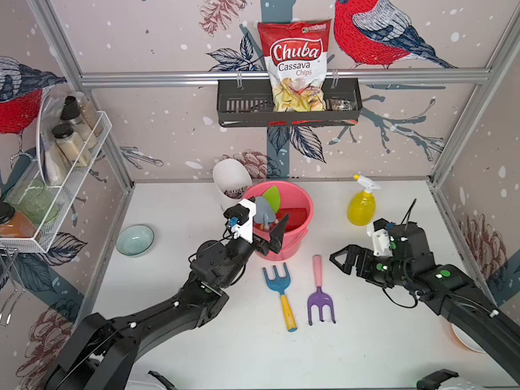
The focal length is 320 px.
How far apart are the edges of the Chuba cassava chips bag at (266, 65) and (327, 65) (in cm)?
16.1
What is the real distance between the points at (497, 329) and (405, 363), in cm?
39.8
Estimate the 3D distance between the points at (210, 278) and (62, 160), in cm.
46.8
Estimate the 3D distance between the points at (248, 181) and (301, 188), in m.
0.191
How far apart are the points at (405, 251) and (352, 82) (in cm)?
54.4
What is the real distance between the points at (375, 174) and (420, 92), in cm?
33.9
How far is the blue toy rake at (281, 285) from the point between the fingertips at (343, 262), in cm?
21.5
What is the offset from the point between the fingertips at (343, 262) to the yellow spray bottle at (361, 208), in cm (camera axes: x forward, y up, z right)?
30.5, 13.6, 13.3
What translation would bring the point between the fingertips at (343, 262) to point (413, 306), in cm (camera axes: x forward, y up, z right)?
-15.5, -6.1, 10.4
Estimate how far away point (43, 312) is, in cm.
82.4
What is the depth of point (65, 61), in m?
0.884
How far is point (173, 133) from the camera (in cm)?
113.3
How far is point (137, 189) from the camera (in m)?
1.232
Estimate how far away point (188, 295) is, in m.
0.615
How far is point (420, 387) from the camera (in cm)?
68.4
